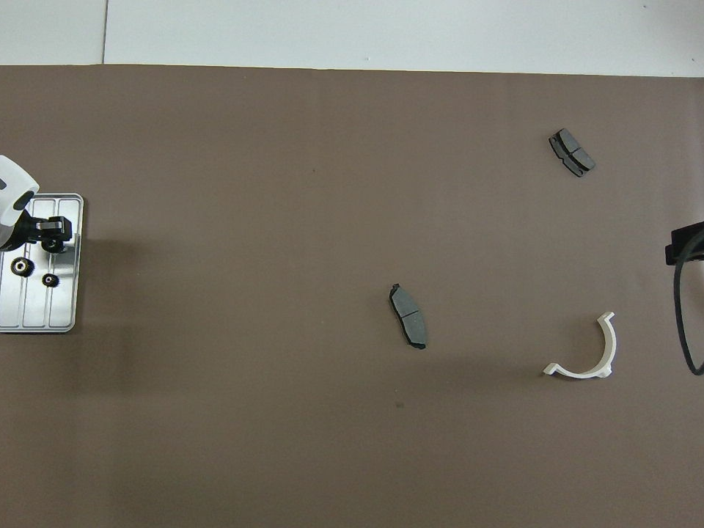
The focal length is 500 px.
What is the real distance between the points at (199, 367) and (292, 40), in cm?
62.2
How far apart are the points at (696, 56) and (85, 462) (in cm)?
131.1
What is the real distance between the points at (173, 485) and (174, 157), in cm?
56.0
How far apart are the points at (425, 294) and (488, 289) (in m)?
0.111
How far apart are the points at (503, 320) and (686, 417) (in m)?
0.346
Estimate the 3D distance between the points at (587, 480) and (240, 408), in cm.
59.1
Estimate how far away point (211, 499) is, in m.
0.824
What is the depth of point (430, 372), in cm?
85.7
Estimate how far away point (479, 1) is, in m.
0.965
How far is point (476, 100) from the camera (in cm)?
92.6
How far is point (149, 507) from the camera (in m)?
0.820
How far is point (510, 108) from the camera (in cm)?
92.5
